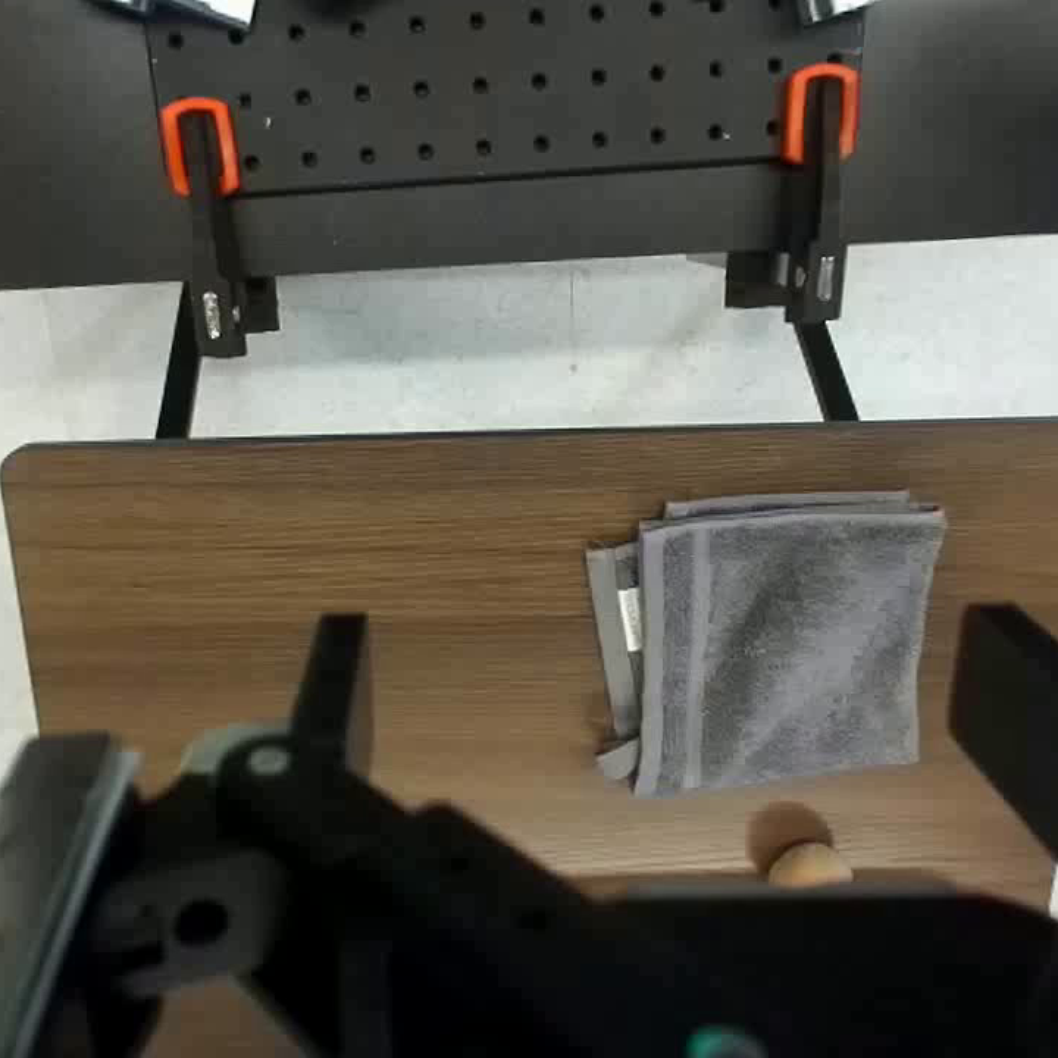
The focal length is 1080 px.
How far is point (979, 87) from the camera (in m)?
0.495
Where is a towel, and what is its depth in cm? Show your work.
Position in the image: (797, 645)
Opposite edges: (602, 652), (923, 633)
Size in the image = sqrt((923 - 602)^2 + (652 - 633)^2) = 322 px
Actual size ≈ 17.5 cm
Distance from the camera = focal length * actual size / size in the image = 1080 * 17.5 / 322 = 58.7 cm
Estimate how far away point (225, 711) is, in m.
0.640
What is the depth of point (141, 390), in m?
1.341
